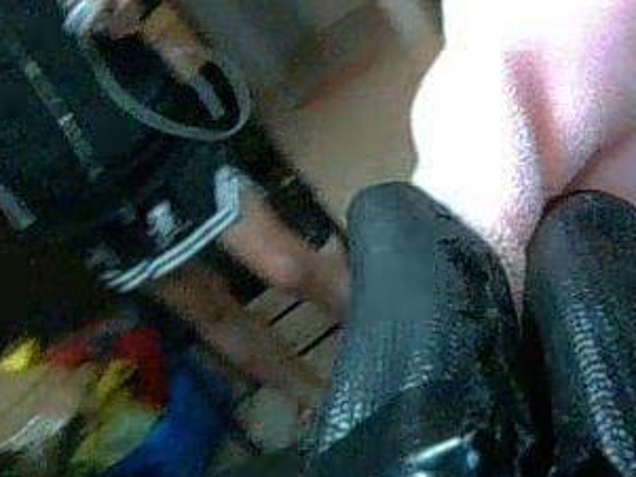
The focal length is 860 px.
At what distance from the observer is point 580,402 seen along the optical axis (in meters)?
0.064

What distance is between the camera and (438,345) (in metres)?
0.065

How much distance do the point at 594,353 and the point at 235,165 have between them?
121.5 cm

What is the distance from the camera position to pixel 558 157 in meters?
0.097

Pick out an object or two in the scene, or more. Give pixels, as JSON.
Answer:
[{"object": "person", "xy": [34, 110]}]

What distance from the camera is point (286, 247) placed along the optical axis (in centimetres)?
126.4

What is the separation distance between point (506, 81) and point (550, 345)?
3.8 cm

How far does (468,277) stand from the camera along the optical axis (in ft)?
0.240

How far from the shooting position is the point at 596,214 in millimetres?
80

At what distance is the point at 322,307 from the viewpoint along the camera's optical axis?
1.280 metres

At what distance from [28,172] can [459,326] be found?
126.6 cm

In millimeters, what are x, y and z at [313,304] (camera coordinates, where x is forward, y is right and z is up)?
(1281, -3, -96)

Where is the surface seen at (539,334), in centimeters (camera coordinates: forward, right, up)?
(7.4, 1.9, -0.8)

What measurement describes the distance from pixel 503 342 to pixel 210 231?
1202mm

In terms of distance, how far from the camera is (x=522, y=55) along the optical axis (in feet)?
0.333
